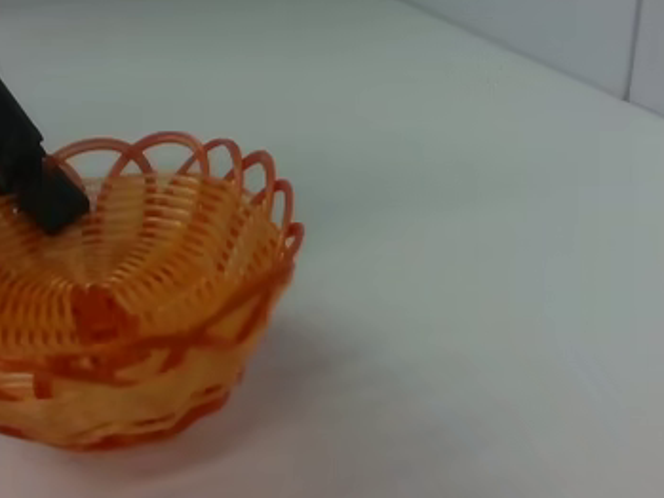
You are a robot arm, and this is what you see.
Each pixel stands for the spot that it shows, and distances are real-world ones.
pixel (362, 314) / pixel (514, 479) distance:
0.102 meters
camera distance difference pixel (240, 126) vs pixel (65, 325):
0.219 meters
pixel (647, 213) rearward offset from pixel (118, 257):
0.112 meters
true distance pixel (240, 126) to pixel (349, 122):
0.057 meters
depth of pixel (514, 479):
0.351 meters
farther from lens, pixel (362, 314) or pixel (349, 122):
pixel (349, 122)
